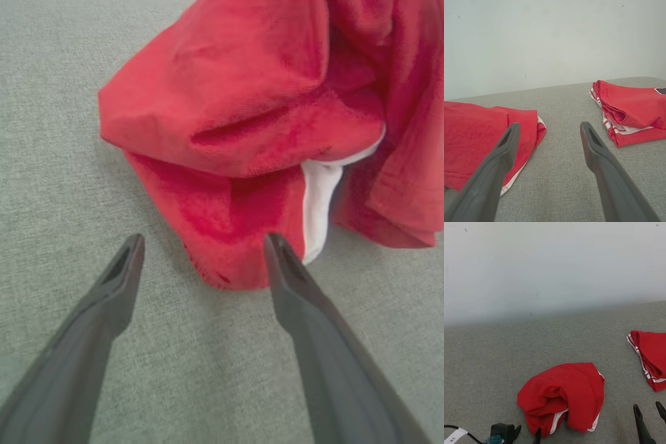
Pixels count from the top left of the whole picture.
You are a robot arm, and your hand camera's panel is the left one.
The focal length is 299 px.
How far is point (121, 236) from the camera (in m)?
0.14
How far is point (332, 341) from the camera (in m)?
0.07
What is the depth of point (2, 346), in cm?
11.1
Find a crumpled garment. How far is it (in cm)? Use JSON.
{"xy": [249, 111], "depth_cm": 9.5}
